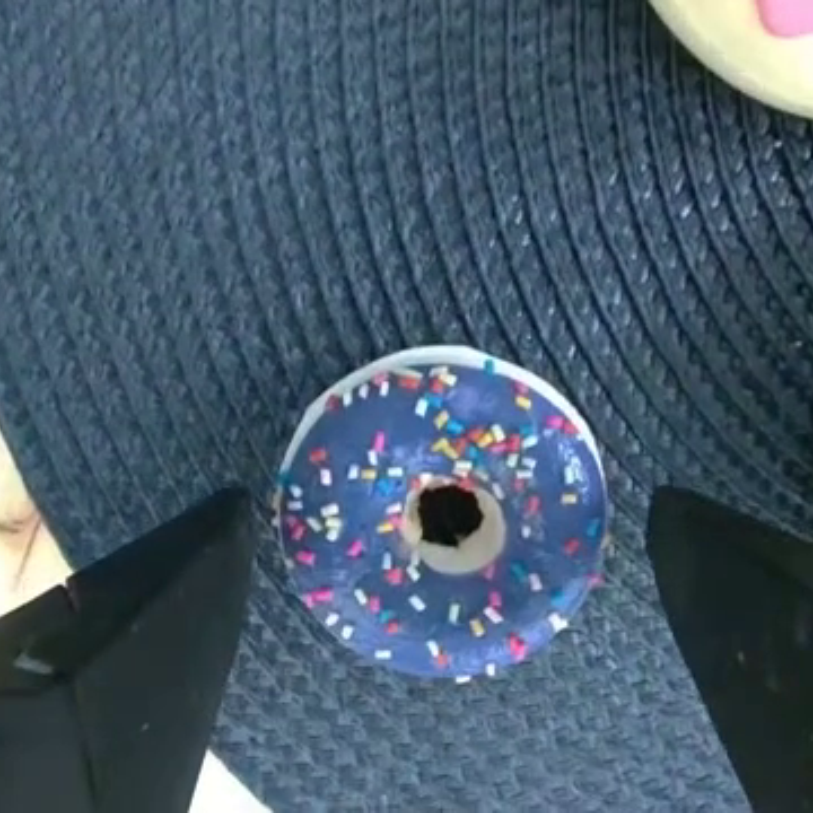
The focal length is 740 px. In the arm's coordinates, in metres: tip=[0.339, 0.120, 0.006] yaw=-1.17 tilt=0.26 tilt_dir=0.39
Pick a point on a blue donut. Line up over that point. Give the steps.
Blue donut: at (443, 509)
Spot straight below the gripper: (465, 524)
Error right in the picture ≈ -0.004 m
Error up in the picture ≈ 0.002 m
Picture right, in the arm's axes = (cos(yaw), sin(yaw)) = (cos(-1.17), sin(-1.17)) = (0.390, -0.921)
Picture up, in the arm's axes = (-sin(yaw), cos(yaw)) = (0.921, 0.390)
Move = error right * picture right + error up * picture up = -0.004 * (0.390, -0.921) + 0.002 * (0.921, 0.390) = (0.000, 0.004) m
New position = tip + move = (0.339, 0.120) + (0.000, 0.004) = (0.339, 0.124) m
Length of the move = sqrt(0.000^2 + 0.004^2) = 0.004 m
Lined up before the move (within 0.02 m)? 0.004 < 0.02, so yes
